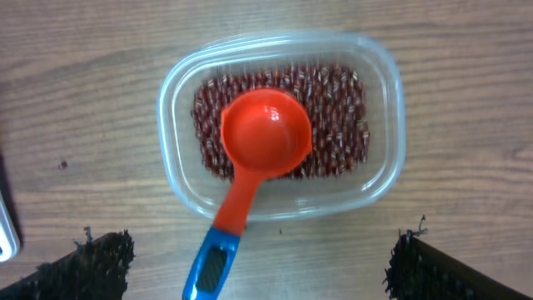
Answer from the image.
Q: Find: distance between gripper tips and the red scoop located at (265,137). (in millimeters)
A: 110 mm
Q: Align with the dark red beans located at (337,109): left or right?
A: right
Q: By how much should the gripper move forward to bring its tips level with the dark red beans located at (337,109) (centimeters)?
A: 12.9 cm
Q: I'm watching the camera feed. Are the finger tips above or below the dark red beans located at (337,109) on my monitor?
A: below
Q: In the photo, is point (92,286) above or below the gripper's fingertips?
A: below
